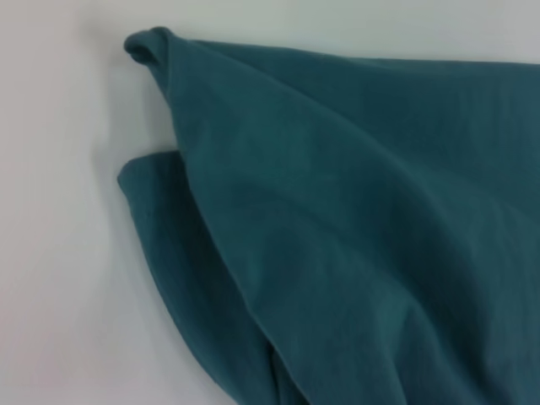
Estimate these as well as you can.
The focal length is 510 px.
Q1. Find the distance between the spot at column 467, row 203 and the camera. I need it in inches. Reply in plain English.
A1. The spot at column 467, row 203 appears at a camera distance of 10.6 inches.

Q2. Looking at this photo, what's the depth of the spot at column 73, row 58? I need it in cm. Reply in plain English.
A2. The spot at column 73, row 58 lies at roughly 21.8 centimetres from the camera.

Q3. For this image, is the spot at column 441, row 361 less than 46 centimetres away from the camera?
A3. yes

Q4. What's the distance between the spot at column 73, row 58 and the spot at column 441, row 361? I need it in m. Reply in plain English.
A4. The distance separating the spot at column 73, row 58 and the spot at column 441, row 361 is roughly 0.211 metres.

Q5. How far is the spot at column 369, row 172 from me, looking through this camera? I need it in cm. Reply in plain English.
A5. From the lens, the spot at column 369, row 172 is about 25.0 centimetres away.

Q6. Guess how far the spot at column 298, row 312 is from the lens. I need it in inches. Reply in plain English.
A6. The z-distance from the camera to the spot at column 298, row 312 is 8.8 inches.

